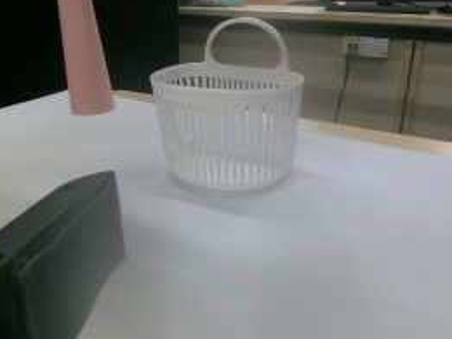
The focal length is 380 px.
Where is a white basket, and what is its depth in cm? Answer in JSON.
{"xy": [226, 105], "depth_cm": 29.7}
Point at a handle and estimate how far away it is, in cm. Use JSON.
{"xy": [245, 19], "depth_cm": 35.3}
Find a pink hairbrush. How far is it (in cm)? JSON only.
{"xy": [89, 80], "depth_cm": 26.6}
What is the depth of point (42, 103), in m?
0.589
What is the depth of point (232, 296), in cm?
22.5
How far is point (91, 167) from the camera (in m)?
0.381
